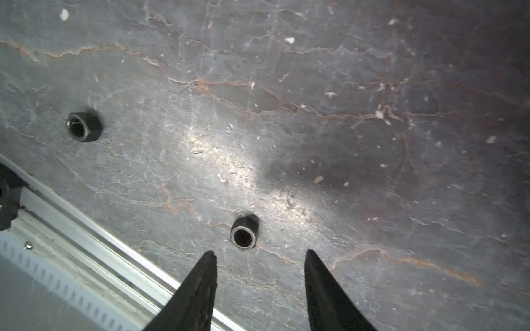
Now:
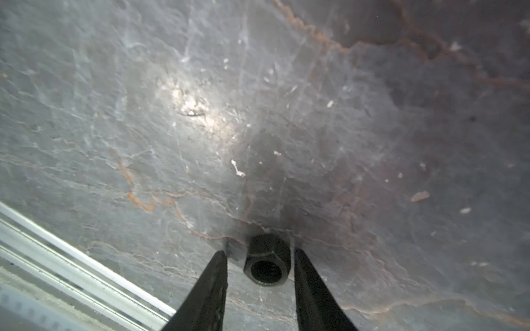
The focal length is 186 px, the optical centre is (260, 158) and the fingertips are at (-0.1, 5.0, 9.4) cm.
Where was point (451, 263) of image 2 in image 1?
[356, 220]
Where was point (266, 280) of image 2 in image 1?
[244, 245]
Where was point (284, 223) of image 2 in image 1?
[252, 208]
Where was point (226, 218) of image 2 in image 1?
[219, 210]
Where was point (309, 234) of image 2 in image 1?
[267, 213]
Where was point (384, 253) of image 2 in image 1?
[314, 220]
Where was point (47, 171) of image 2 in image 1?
[122, 196]
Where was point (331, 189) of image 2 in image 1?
[271, 182]
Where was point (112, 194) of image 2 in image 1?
[156, 204]
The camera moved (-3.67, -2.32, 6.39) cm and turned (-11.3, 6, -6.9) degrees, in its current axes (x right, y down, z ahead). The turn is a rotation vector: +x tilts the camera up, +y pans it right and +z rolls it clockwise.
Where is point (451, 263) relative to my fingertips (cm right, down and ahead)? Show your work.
In image 1: (356, 220)
Lens distortion: small
Corrected for the turn = (356, 220) rotated by (11.3, -6, 6.9) degrees = (323, 188)
Parallax in x = 323 − 451 = -128 px
Pixels from centre = 323 − 260 = 63 px
Depth = (focal length × move right − pixels from centre × move ahead) ÷ parallax = (186 × (-3.67) − 63 × 6.39) ÷ (-128) = (-682.62 − 402.57) ÷ (-128) = -1085.19 ÷ (-128) = 8.5 cm
Right of the camera ≈ 8.8 cm
Down from the camera ≈ 4.5 cm
Offset = (right, down, depth) − fingertips = (8.8, 4.5, 8.5) − (-0.1, 5.0, 9.4) = (8.9, -0.5, -0.9) cm
Between the fingers? no
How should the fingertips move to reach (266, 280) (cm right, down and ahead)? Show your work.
In image 1: (244, 245)
Lens distortion: small
Corrected for the turn = (244, 245) rotated by (11.3, -6, 6.9) degrees = (218, 201)
Parallax in y = 201 − 280 = -79 px
Pixels from centre = 201 − 158 = 43 px
Depth = (focal length × move down − pixels from centre × move ahead) ÷ parallax = (186 × (-2.32) − 43 × 6.39) ÷ (-79) = (-431.52 − 274.77) ÷ (-79) = -706.29 ÷ (-79) = 8.9 cm
Right of the camera ≈ 0.3 cm
Down from the camera ≈ 5.5 cm
Offset = (right, down, depth) − fingertips = (0.3, 5.5, 8.9) − (-0.1, 5.0, 9.4) = (0.4, 0.5, -0.5) cm
Between the fingers? yes
